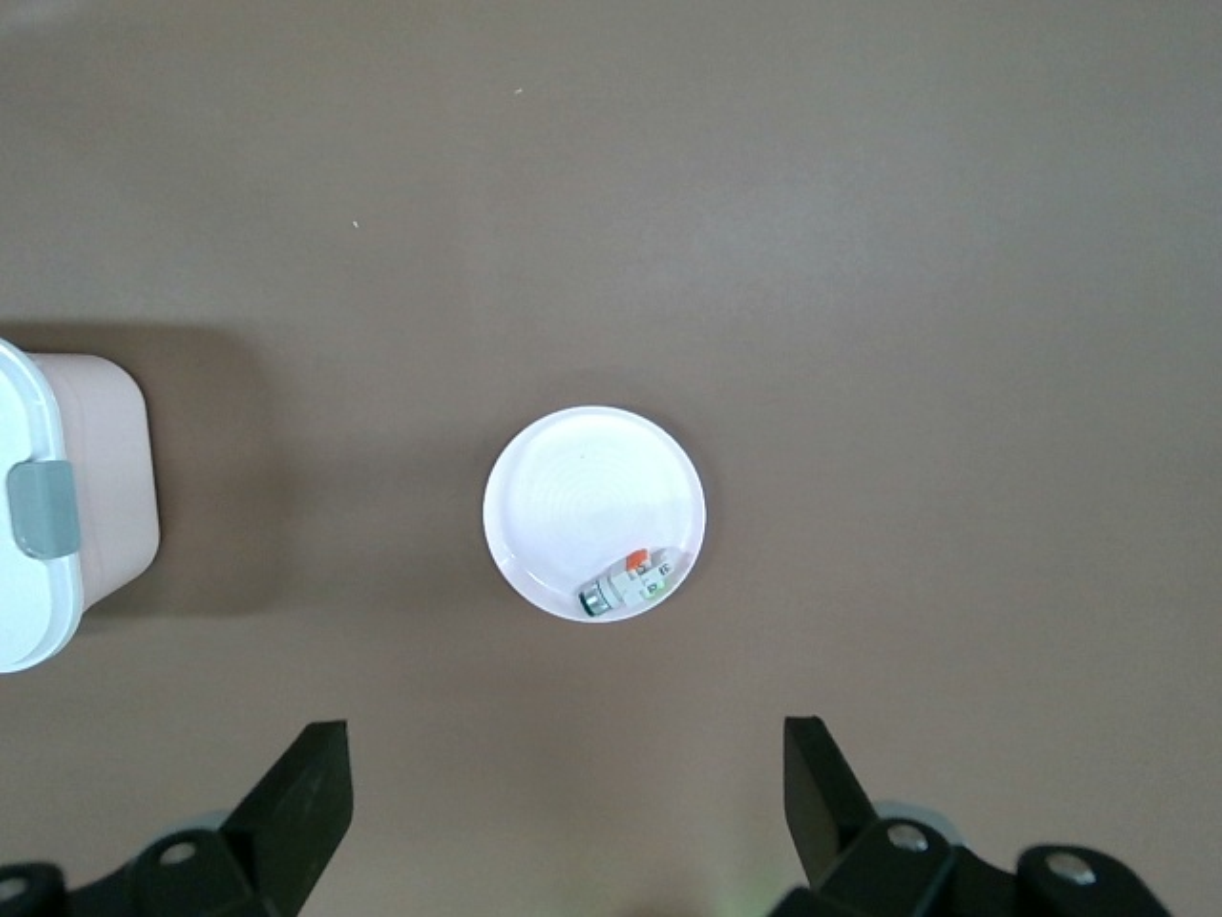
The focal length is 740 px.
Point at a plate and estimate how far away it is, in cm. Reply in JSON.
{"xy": [592, 486], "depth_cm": 62.4}
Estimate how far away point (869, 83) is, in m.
0.565
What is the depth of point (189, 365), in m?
0.621
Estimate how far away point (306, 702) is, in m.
0.672
